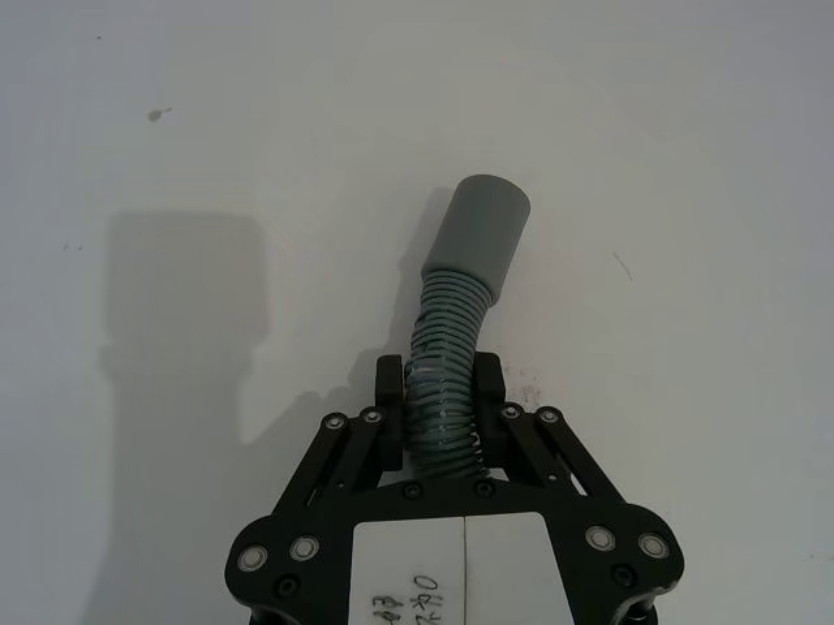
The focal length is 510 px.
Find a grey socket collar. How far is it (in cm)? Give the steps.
Position in the image: (476, 235)
Opposite edges: (443, 220), (515, 250)
Span in the image = √((515 − 443)² + (250 − 220)²) = 78 px
True span ≈ 2.6 cm
Depth = focal length × true span ÷ span in the image = 510 × 2.6 ÷ 78 = 17.0 cm
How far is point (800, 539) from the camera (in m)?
0.161
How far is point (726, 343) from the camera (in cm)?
17.8
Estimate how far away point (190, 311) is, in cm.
15.5
